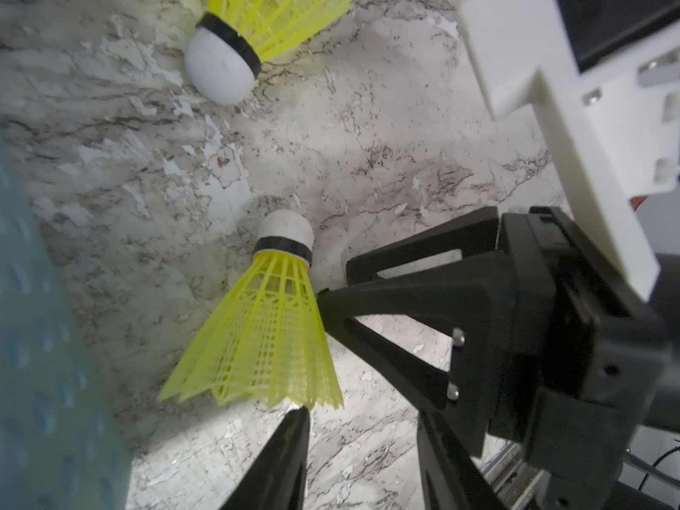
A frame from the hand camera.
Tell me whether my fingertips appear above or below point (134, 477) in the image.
Above
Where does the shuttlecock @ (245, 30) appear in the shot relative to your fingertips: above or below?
Above
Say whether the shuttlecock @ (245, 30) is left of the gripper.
Yes
